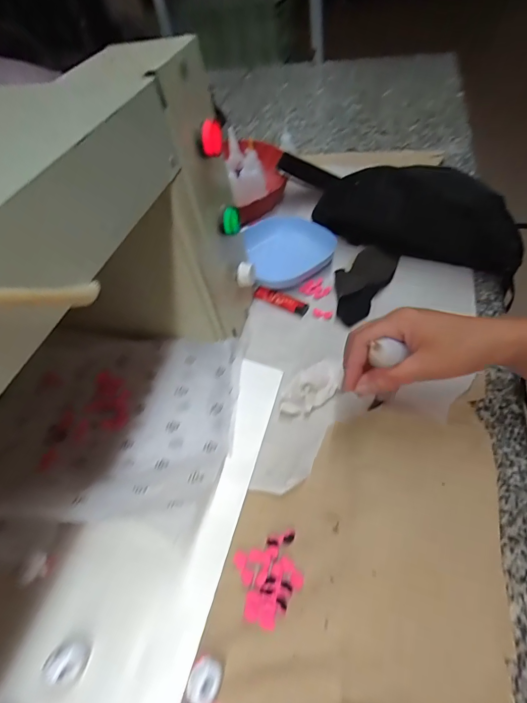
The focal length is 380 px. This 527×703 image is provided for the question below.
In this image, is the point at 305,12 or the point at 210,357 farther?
the point at 305,12

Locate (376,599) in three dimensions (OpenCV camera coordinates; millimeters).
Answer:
(84, 183, 286)

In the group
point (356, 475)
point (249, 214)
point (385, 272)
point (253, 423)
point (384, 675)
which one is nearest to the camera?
point (384, 675)

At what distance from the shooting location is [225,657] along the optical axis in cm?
27.8

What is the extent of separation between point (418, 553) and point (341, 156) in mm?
687

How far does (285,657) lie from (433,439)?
0.685 feet

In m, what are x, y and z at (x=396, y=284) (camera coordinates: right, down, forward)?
(0.168, -0.085, 0.471)

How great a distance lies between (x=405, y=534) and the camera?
309 mm

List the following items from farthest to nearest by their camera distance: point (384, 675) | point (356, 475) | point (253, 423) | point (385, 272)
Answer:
point (385, 272) → point (253, 423) → point (356, 475) → point (384, 675)

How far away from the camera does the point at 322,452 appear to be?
13.91 inches

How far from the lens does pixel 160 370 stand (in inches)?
16.70

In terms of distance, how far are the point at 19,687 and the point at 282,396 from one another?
0.933 ft

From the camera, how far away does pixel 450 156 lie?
65.7 cm

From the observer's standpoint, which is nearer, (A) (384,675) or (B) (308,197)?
(A) (384,675)

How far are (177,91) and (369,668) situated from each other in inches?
16.89

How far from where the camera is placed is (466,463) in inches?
13.18

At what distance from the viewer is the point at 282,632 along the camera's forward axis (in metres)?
0.281

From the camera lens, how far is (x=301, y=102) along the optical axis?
1044 millimetres

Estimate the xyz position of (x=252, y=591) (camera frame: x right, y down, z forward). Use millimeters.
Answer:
(-8, 183, 299)

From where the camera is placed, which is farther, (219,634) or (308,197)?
(308,197)

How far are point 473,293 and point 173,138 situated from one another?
0.376 metres

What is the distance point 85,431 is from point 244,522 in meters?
0.188

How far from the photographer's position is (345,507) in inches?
12.80
